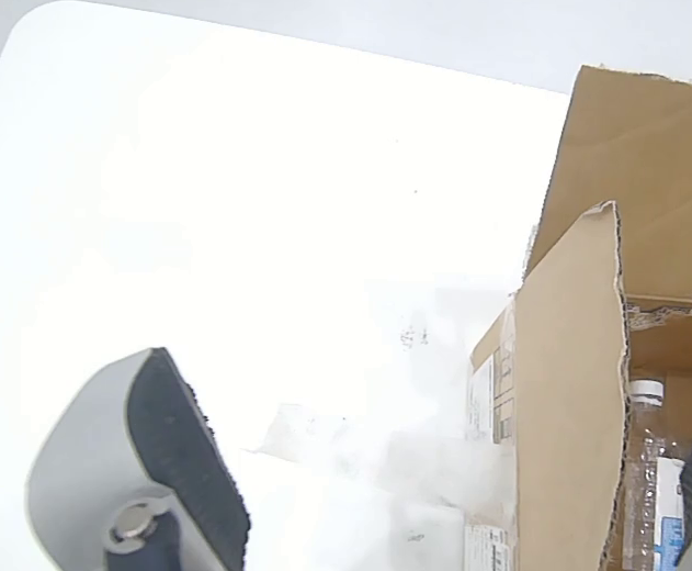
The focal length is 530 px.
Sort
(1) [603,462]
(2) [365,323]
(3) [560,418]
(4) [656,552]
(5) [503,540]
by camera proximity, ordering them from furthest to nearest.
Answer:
1. (2) [365,323]
2. (4) [656,552]
3. (5) [503,540]
4. (3) [560,418]
5. (1) [603,462]

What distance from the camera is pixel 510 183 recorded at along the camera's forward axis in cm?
50.2

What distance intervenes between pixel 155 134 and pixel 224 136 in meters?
0.060

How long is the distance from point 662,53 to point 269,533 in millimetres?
1521

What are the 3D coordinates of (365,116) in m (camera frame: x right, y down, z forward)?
(0.020, -0.158, 0.528)

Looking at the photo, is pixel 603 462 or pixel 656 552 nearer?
pixel 603 462

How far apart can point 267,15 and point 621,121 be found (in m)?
1.253

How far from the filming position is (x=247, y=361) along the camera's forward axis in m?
0.449

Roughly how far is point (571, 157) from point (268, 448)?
311mm

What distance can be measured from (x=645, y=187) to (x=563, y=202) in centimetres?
4.4

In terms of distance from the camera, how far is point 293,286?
0.471 metres

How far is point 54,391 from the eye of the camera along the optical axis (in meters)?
0.446

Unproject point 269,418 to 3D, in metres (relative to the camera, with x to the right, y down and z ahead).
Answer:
(-0.062, 0.108, 0.433)

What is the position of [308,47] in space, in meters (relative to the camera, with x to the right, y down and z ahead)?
(-0.033, -0.227, 0.553)

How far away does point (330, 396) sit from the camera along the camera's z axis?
0.437m

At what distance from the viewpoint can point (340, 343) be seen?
45.3cm

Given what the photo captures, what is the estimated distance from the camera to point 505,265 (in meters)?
0.473

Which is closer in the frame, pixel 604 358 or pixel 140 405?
pixel 140 405

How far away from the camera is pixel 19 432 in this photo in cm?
43.6

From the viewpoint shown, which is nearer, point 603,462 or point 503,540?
point 603,462

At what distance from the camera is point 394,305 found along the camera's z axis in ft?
1.518

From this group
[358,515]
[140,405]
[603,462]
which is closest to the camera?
[140,405]

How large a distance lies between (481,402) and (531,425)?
14.8 cm
